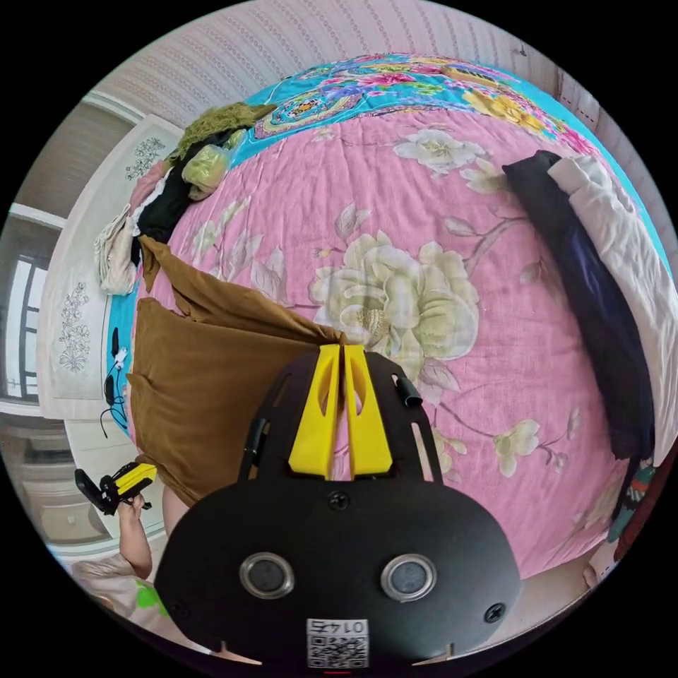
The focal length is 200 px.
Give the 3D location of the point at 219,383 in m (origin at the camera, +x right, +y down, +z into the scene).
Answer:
(-0.196, 0.062, 0.290)

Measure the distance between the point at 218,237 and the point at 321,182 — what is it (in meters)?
0.240

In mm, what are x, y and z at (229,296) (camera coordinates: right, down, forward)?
(-168, -77, 272)

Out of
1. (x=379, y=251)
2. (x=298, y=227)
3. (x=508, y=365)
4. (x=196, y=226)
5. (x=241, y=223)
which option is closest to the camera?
(x=508, y=365)

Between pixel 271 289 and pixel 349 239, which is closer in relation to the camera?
pixel 349 239

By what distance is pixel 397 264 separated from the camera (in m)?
0.216

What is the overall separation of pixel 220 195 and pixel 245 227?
0.207 meters

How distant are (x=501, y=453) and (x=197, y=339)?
47.8 cm

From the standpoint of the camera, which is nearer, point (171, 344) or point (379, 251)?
point (379, 251)

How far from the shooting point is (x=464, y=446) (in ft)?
0.552

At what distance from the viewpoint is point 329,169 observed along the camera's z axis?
25.2cm

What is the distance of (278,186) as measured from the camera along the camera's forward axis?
0.941 ft

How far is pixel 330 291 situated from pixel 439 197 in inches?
7.73

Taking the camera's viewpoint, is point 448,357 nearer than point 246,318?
Yes

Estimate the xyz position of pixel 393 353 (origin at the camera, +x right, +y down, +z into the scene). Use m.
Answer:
(0.061, 0.008, 0.211)

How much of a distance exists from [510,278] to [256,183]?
482 mm

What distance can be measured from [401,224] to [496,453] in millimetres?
290

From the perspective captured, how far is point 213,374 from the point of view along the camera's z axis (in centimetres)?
29.6

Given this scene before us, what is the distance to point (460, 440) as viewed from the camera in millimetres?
171

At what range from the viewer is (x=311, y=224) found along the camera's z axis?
26.0 centimetres

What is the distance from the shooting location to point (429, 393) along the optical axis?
191 millimetres

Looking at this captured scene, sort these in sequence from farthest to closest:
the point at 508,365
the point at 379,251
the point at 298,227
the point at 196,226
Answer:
the point at 196,226
the point at 298,227
the point at 379,251
the point at 508,365

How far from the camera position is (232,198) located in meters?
0.336
